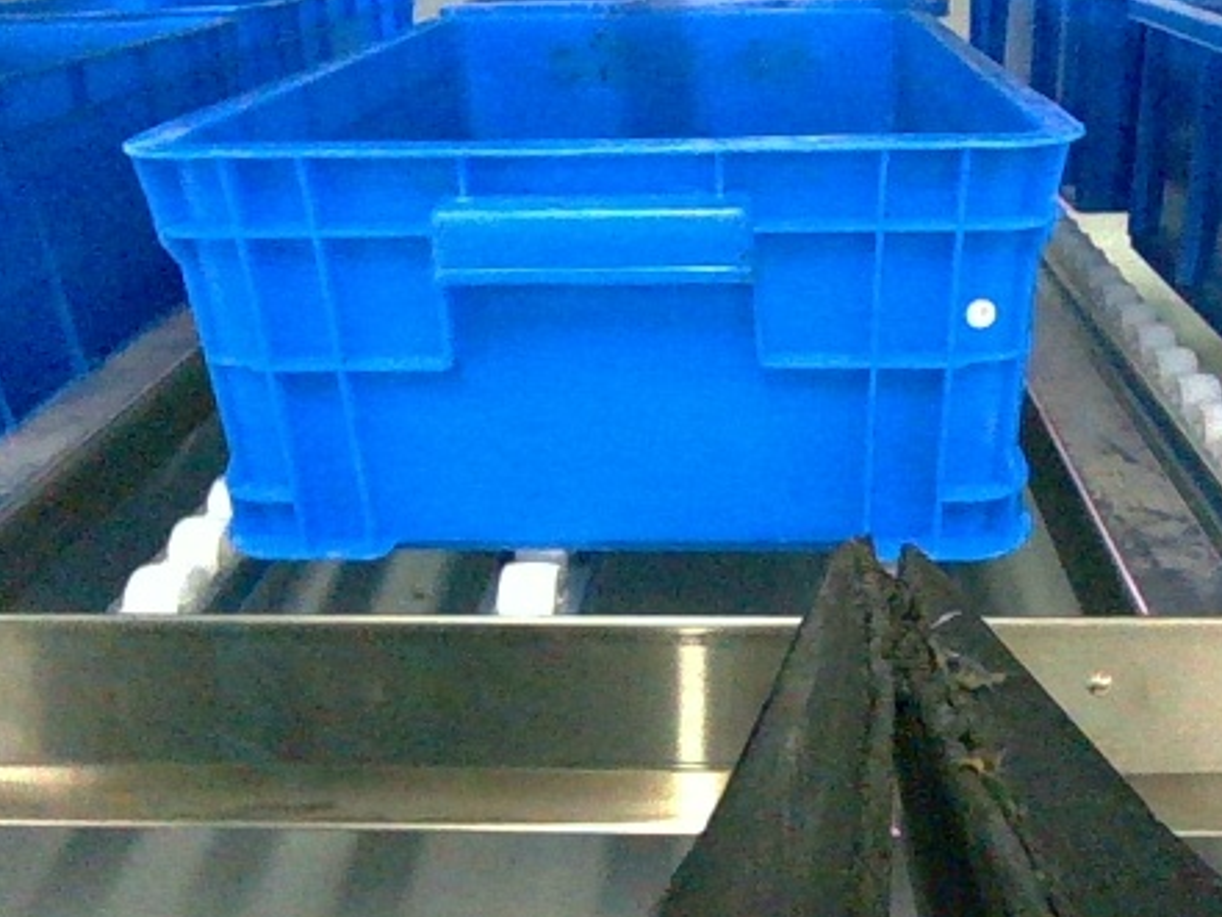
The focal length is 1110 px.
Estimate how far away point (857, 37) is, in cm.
73.3
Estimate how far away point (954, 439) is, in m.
0.386
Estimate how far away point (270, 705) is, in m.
0.370
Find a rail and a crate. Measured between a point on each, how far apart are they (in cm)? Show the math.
Rail: pixel (320, 718), depth ≈ 37.3 cm
Crate: pixel (597, 300), depth ≈ 36.3 cm
Offset across the image ≈ 16.9 cm
Depth offset = 37.3 - 36.3 = 1.0 cm
Straight-line distance = √(offset across the image² + depth offset²) = √(16.9² + 1.0²) = 16.9 cm
